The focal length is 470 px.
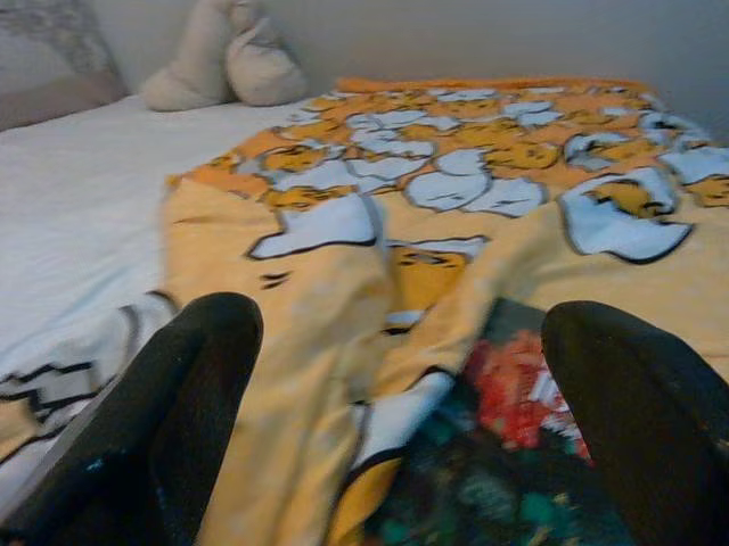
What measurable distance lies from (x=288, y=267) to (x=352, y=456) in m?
0.146

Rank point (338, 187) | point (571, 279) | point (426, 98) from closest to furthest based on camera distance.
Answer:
point (571, 279), point (338, 187), point (426, 98)

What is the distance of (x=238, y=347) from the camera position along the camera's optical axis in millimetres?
90

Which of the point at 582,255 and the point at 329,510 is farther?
the point at 582,255

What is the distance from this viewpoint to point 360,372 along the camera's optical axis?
297 millimetres

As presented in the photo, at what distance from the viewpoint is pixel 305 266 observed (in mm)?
332

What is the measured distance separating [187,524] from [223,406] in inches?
0.78

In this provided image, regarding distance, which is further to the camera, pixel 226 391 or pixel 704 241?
pixel 704 241

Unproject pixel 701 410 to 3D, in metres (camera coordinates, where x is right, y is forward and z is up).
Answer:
(0.045, 0.060, -0.019)

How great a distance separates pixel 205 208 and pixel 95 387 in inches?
10.49

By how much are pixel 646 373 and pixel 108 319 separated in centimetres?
37.8

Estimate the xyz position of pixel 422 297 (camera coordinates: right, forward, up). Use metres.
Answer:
(0.048, 0.390, -0.023)

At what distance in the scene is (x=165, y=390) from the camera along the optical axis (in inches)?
2.52

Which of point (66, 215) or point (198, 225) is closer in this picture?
point (198, 225)

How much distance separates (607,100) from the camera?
0.976 metres

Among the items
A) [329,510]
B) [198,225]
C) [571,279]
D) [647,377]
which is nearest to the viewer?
[647,377]

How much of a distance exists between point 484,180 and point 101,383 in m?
0.503

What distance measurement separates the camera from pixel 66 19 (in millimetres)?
1327

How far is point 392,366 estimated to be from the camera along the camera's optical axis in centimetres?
30.9

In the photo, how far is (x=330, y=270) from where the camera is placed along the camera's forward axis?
329 millimetres

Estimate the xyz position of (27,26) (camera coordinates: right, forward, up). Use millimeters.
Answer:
(-900, 1229, 652)

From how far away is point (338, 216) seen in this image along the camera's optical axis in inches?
15.36

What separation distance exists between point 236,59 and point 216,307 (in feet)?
4.255
